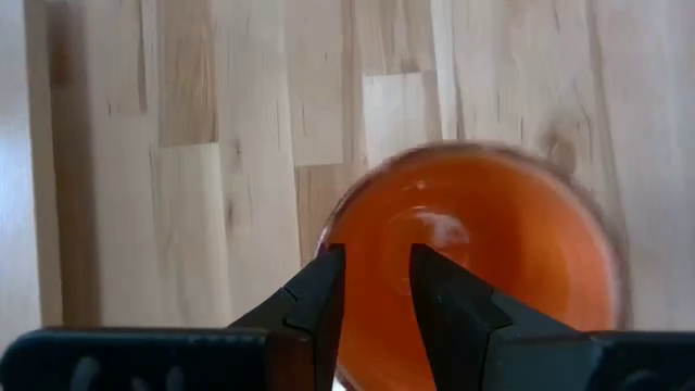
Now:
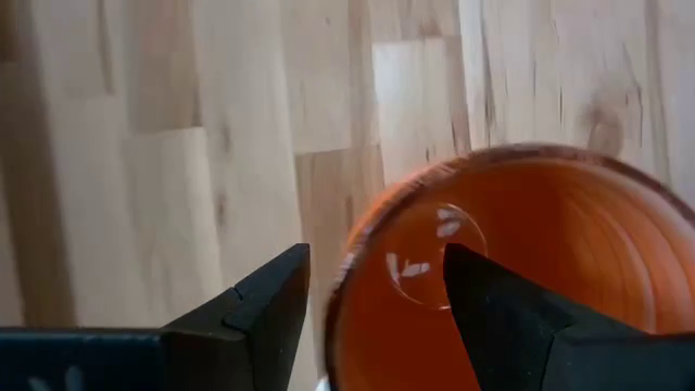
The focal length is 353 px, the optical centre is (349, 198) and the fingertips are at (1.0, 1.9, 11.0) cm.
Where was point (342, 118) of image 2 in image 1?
[335, 138]
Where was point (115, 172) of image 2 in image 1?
[143, 178]
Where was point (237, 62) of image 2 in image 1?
[249, 89]
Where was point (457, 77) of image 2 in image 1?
[433, 105]
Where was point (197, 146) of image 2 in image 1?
[213, 158]
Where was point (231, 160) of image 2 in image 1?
[241, 171]
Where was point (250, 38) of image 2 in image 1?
[261, 70]
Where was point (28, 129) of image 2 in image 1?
[75, 143]
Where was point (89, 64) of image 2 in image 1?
[128, 89]
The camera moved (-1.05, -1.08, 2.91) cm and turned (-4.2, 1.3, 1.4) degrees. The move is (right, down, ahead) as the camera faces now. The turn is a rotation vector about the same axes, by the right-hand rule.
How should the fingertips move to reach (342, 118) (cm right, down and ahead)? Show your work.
Match in image 1: (335, 138)
Lens distortion: small
Without the rotation = (335, 138) rotated by (4.2, -1.3, -1.4) degrees = (325, 111)
Shift in x = 325 − 342 = -17 px
Pixels from centre = 325 − 349 = -24 px
Depth = (focal length × move right − pixels from centre × move ahead) ÷ shift = (353 × (-1.05) − (-24) × 2.91) ÷ (-17) = (-370.65 − (-69.84)) ÷ (-17) = -300.81 ÷ (-17) = 17.7 cm
Right of the camera = (x − centre x) × depth ÷ focal length = (342 − 349) × 17.7 ÷ 353 = -0.4 cm
Down from the camera = (y − centre y) × depth ÷ focal length = (118 − 198) × 17.7 ÷ 353 = -4.0 cm
Offset = (right, down, depth) − fingertips = (-0.4, -4.0, 17.7) − (1.0, 1.9, 11.0) = (-1.4, -5.9, 6.7) cm
Would closing now pinch that exact spot? no
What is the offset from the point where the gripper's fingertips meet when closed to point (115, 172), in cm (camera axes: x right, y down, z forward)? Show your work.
Match in image 1: (143, 178)
Lens distortion: small
Without the rotation = (143, 178) rotated by (4.2, -1.3, -1.4) degrees = (130, 157)
Shift in x = 130 − 115 = 15 px
Pixels from centre = 130 − 349 = -219 px
Depth = (focal length × move right − pixels from centre × move ahead) ÷ shift = (353 × (-1.05) − (-219) × 2.91) ÷ 15 = (-370.65 − (-637.29)) ÷ 15 = 266.64 ÷ 15 = 17.8 cm
Right of the camera ≈ -12.0 cm
Down from the camera ≈ -1.4 cm
Offset = (right, down, depth) − fingertips = (-12.0, -1.4, 17.8) − (1.0, 1.9, 11.0) = (-13.0, -3.3, 6.8) cm
Would closing now pinch that exact spot? no
